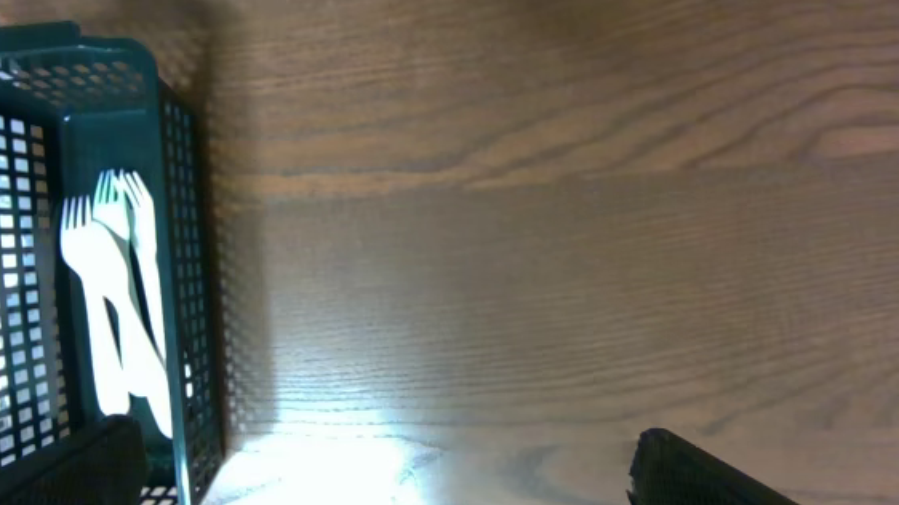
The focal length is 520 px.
**What would it take, sideways and vertically, for the arm to point at the black basket at <56, 106>?**
220 millimetres left, 30 millimetres up

**How far are you from the white plastic fork at <77, 235>? Measure from the fingertips.**
about 335 millimetres

**How far in the gripper's pointing direction does the black basket at <56, 106> lie beyond the fingertips?**
about 285 millimetres

